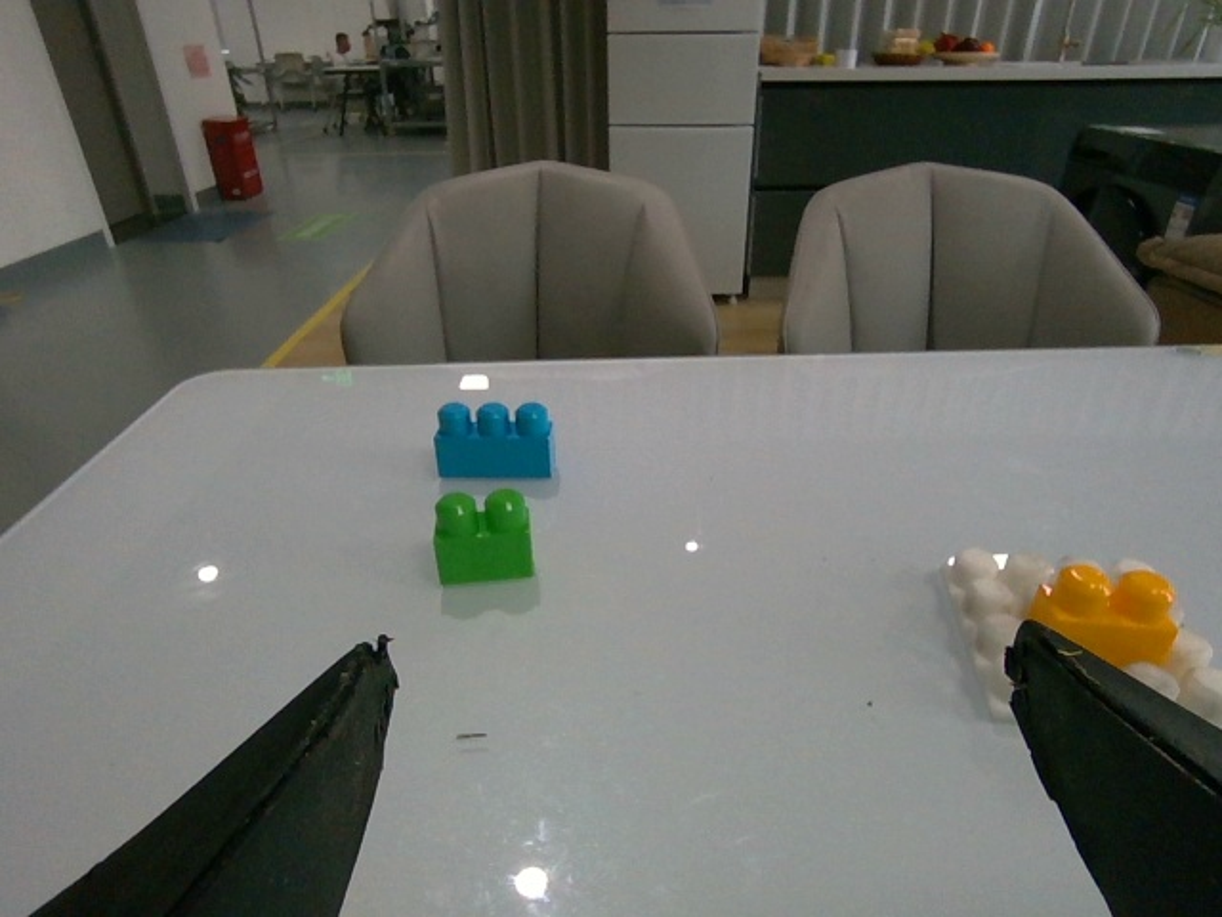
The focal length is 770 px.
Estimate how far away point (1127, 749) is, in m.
0.08
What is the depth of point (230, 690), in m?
0.44
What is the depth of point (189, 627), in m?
0.49
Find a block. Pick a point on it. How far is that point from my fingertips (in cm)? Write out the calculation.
Where the fingertips would meet: at (678, 630), depth ≈ 10.2 cm
Block: at (489, 447), depth ≈ 62.2 cm
Forward = object depth - fingertip depth = 62.2 - 10.2 = 52.0 cm
Right of the fingertips ≈ -10.8 cm
Down from the fingertips ≈ -3.9 cm
Distance = √(forward² + right² + down²) = √(52.0² + (-10.8)² + (-3.9)²) = 53.3 cm
